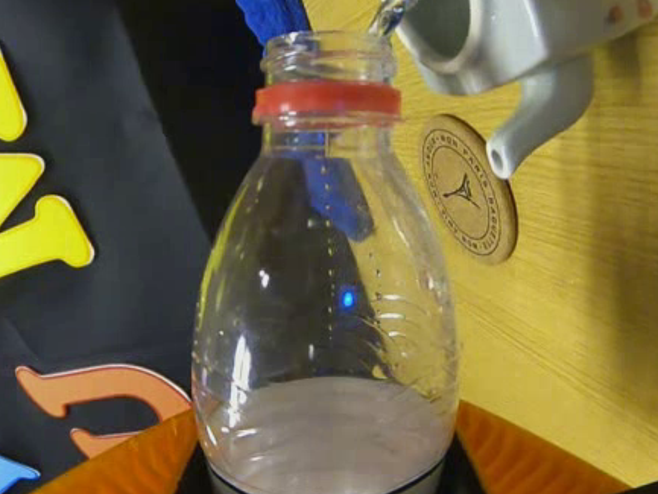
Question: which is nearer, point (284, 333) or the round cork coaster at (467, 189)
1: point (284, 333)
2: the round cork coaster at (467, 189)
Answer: 1

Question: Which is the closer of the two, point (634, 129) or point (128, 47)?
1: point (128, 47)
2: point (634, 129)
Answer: 2

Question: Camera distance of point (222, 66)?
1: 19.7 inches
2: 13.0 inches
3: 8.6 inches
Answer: 1

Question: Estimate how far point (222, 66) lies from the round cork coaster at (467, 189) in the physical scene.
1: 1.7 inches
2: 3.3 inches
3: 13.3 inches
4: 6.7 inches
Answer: 3

